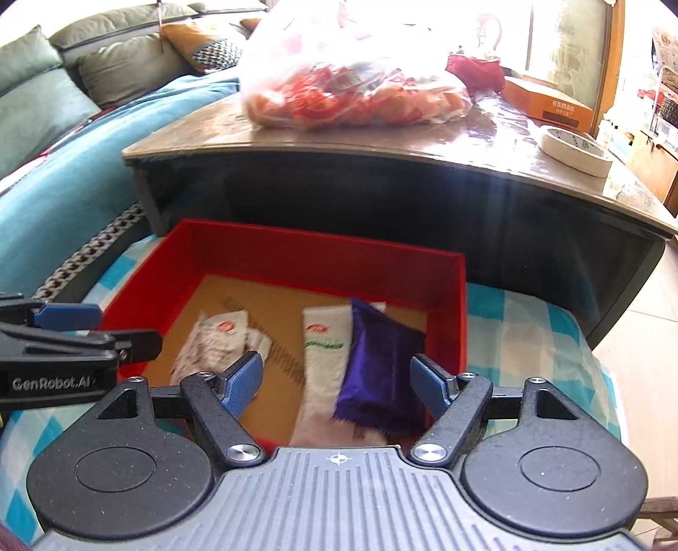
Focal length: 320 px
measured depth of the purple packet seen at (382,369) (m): 0.217
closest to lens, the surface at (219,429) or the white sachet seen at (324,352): surface at (219,429)
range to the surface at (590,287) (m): 0.267
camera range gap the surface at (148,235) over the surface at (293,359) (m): 0.156
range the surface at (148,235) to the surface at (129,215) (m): 0.051
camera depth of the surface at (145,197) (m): 0.349
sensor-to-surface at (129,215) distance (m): 0.376
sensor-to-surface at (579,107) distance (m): 0.333
